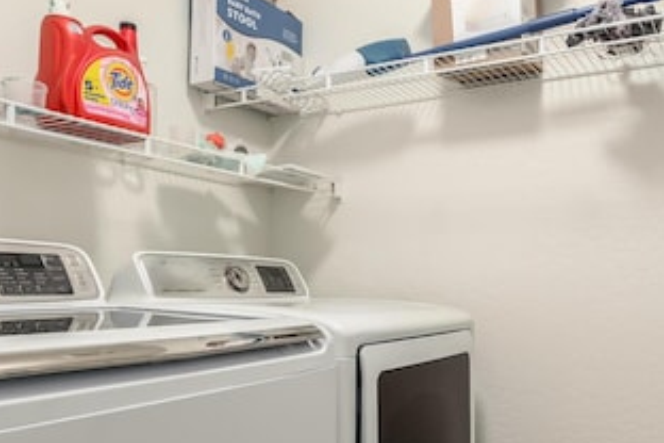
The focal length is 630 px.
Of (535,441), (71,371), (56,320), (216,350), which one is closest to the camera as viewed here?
(71,371)

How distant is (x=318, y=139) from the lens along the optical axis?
2.28 metres

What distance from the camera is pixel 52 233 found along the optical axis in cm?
169

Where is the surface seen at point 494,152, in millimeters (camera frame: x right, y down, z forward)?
(511, -215, 1900)

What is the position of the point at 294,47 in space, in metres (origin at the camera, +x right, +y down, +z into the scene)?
(-0.12, -0.63, 2.31)

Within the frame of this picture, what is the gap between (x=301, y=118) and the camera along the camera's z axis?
2333 millimetres

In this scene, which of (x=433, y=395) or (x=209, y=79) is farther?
(x=209, y=79)

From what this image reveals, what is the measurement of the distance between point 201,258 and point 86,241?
1.02ft

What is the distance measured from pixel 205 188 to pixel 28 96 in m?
0.71

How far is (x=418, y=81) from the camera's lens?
1.98 m

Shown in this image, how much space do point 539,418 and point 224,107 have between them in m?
1.40

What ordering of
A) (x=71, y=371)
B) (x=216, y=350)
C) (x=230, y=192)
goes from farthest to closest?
(x=230, y=192) → (x=216, y=350) → (x=71, y=371)

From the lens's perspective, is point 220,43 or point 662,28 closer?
point 662,28

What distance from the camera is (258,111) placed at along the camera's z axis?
2.35 m

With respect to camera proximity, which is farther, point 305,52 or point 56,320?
point 305,52

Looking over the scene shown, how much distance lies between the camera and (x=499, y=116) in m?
1.90

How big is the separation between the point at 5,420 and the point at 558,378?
1.48 metres

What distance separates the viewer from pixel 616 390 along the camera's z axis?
5.42 ft

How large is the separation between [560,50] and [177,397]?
4.51 feet

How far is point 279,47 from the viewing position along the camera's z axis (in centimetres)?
223

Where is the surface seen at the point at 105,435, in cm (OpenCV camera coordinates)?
(-25, 24, 74)

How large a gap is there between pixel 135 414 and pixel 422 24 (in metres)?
1.67

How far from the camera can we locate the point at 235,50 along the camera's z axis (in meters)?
2.08
